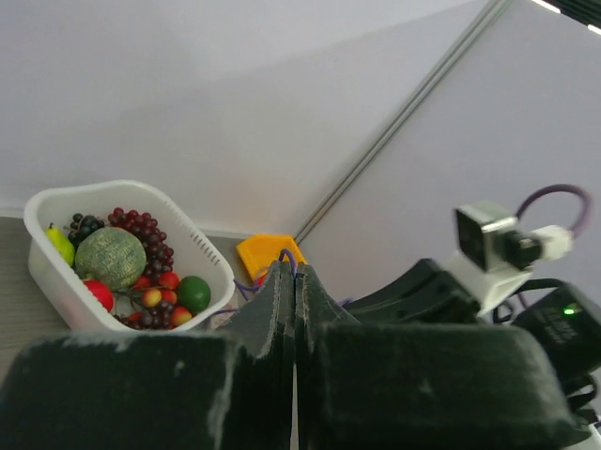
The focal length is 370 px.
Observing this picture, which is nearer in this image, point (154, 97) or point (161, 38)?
point (161, 38)

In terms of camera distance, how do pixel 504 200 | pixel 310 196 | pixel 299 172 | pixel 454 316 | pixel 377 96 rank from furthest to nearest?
pixel 310 196 > pixel 299 172 > pixel 377 96 > pixel 504 200 > pixel 454 316

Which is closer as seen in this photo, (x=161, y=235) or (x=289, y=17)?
(x=289, y=17)

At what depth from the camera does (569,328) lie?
0.792 feet

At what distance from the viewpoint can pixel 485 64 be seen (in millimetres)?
903

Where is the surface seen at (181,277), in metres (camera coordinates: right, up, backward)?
(-0.260, -0.108, -0.798)

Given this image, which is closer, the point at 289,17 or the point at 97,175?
the point at 289,17

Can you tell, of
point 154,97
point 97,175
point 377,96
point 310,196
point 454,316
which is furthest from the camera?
point 310,196

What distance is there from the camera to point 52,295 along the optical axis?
61.8 centimetres

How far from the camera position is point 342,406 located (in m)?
0.033

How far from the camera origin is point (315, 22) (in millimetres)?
741

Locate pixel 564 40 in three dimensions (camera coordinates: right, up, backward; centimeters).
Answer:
(57.1, 40.5, -79.1)

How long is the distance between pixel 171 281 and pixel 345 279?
22.72 inches

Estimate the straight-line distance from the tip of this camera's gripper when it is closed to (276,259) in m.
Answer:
1.001

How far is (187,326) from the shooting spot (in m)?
0.607

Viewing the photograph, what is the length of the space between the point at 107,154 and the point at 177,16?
309 mm

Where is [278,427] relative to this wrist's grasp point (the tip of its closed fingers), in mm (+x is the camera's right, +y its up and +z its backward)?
(-1, -21, 77)

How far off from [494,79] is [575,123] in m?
0.215

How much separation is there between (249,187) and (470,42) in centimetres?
68.4

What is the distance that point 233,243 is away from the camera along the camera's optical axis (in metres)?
1.075

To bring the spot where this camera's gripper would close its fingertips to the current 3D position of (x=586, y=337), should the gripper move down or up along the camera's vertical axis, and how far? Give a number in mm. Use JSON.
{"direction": "down", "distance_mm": 54}

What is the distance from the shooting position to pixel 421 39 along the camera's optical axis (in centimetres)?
89.3

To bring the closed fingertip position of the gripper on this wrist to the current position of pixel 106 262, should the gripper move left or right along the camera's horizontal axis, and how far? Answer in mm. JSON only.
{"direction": "left", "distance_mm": 342}

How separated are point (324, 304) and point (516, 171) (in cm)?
89.6

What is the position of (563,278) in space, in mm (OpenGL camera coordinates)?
(541, -107, -751)

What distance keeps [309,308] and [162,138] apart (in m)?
0.777

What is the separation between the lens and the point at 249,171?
0.967m
